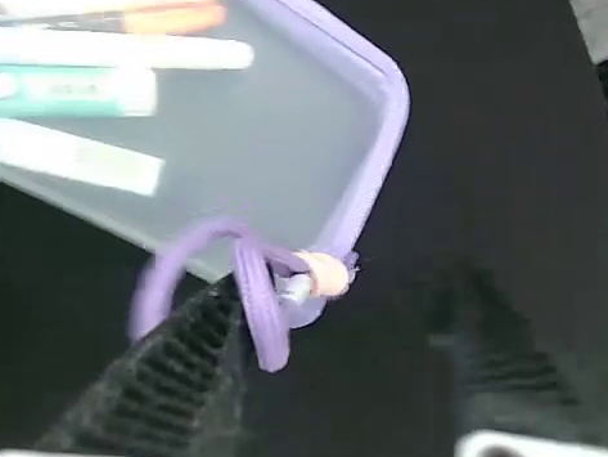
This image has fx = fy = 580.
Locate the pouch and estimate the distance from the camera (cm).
(242, 144), 26.9 cm
